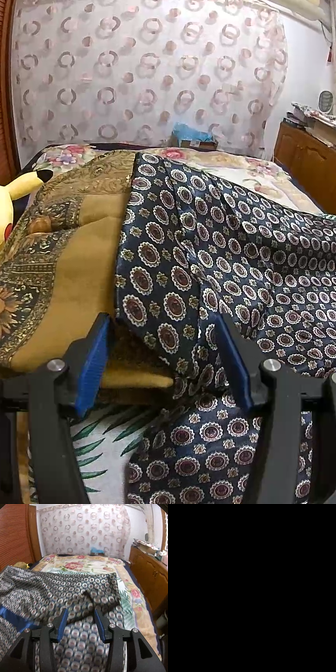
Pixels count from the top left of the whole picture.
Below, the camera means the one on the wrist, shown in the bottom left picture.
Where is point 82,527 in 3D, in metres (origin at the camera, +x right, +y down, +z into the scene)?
(-0.013, -1.458, 1.498)

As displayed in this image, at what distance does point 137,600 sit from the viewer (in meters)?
0.56

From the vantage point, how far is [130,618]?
0.17m

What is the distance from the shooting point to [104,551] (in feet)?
5.94

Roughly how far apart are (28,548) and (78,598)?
4.443ft

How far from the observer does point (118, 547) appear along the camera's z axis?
1661mm

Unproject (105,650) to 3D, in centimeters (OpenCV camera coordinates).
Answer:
(4.3, 12.1, 11.7)

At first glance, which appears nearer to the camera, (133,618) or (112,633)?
(112,633)

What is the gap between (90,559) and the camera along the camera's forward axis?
1218 millimetres

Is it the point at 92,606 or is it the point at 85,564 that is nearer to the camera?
the point at 92,606

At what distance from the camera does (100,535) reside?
1.58 m

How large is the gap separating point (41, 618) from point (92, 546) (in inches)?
78.51

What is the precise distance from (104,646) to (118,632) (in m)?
0.09

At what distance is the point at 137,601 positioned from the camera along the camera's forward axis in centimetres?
55.4

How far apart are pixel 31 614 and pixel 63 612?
149mm

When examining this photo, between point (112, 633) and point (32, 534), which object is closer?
point (112, 633)

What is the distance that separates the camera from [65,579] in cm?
28.5

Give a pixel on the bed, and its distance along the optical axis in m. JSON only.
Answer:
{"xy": [138, 602], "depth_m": 0.544}
